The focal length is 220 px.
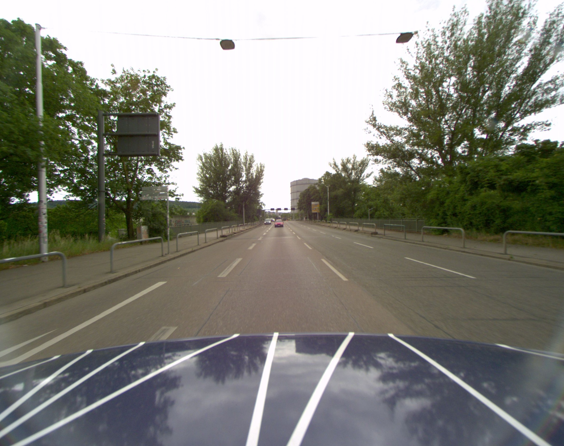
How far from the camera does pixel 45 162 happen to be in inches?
353

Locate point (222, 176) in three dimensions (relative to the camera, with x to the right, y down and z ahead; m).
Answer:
(-15.29, -11.71, 56.09)

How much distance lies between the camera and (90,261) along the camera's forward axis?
906cm

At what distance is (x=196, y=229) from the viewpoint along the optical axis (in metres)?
24.5

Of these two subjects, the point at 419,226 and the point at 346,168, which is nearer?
the point at 419,226

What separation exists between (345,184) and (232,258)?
50.2 m

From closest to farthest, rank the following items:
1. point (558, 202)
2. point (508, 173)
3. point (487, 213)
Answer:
1. point (558, 202)
2. point (508, 173)
3. point (487, 213)

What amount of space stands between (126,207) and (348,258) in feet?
56.1

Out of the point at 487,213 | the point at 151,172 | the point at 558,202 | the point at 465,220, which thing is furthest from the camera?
the point at 151,172

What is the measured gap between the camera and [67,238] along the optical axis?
31529mm

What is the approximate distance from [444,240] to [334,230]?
15.3 m

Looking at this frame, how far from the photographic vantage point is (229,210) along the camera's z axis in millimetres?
50923

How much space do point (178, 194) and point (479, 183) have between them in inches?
865

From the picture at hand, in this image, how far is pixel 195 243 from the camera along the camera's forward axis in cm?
1598

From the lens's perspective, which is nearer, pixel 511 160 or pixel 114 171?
pixel 511 160

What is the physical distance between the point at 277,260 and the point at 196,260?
151 inches

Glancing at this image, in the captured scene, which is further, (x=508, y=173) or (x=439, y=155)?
(x=439, y=155)

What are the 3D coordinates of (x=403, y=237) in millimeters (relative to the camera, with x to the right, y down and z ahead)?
(8515, 1052, 15944)

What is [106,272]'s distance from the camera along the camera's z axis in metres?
7.27

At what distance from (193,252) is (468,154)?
80.6 ft

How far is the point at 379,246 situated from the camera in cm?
1255

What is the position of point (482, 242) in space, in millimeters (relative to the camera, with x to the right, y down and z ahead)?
(10898, 1041, 12441)

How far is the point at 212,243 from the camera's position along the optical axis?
15.9 meters
